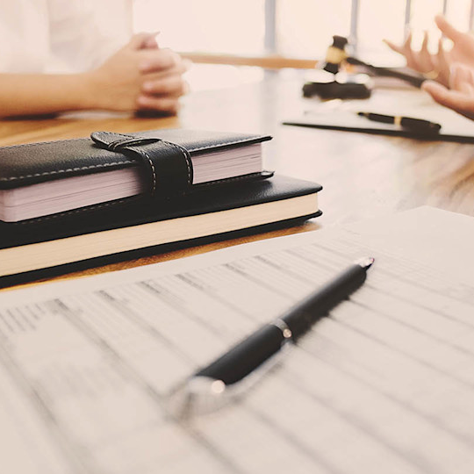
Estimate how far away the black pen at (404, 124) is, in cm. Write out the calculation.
Edges: (356, 114), (440, 130)
Actual span parallel to the image plane ≈ 13.4 cm
Span in the image = √((440 - 356)² + (130 - 114)²) = 86 px
Focal length ≈ 600 px
Distance = focal length · actual span / span in the image = 600 · 13.4 / 86 = 93.5 cm
